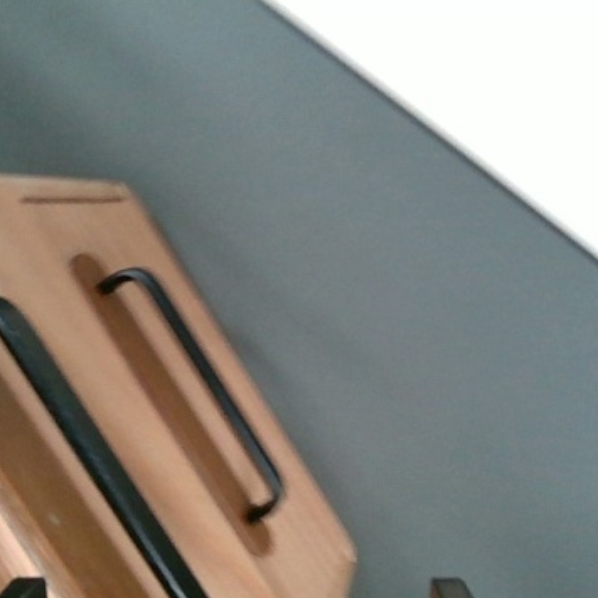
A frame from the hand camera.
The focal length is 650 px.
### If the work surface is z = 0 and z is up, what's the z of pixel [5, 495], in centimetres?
29.6 centimeters

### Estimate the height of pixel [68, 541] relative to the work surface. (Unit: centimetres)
28.4 centimeters

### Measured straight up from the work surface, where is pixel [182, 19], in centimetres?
0.0 centimeters

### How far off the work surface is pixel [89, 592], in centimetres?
29.0 centimeters

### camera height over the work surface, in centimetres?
46.7 centimeters

